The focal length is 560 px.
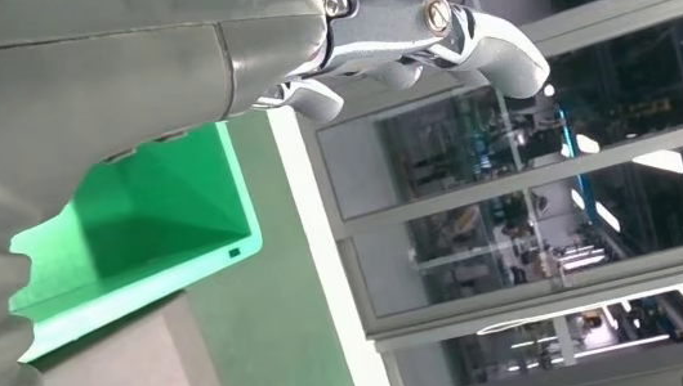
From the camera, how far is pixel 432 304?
9.007 feet

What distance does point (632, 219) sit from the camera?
240.0 centimetres

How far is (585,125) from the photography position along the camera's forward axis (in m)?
2.422

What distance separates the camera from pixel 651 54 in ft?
7.548

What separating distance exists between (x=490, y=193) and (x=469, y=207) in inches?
4.76

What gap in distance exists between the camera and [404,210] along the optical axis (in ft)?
8.934

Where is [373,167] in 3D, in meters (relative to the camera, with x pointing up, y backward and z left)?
(0.122, -2.752, -0.163)

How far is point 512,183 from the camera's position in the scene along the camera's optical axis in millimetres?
2549

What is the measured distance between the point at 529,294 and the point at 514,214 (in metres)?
0.395

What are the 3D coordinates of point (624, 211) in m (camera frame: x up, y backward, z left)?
(-0.082, -2.407, -1.292)

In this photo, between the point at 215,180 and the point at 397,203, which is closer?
the point at 215,180

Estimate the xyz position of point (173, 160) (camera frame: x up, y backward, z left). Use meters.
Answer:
(0.029, -0.529, 0.152)

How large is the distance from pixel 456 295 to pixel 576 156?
881mm

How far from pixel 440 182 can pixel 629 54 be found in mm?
1009

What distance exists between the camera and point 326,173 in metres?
2.792

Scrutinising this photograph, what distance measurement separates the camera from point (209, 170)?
51.8 cm

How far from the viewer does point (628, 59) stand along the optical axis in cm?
233.4

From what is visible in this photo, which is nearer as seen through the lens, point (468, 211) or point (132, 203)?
point (132, 203)

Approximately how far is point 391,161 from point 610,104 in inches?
40.84

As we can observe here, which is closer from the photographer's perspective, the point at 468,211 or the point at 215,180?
the point at 215,180

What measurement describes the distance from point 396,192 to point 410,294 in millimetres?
522
